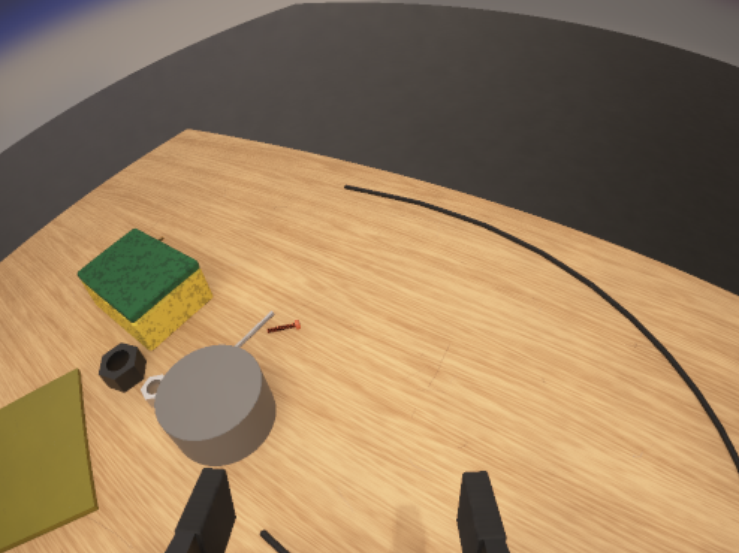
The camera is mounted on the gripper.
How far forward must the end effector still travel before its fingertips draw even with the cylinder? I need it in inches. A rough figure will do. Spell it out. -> three inches
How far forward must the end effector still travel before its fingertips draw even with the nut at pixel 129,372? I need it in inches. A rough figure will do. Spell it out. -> five inches
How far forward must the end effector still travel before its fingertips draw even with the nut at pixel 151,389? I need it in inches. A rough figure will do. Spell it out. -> five inches
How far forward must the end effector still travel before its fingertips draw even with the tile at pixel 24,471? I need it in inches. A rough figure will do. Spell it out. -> three inches
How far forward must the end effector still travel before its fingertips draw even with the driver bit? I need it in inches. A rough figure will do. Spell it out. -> six inches
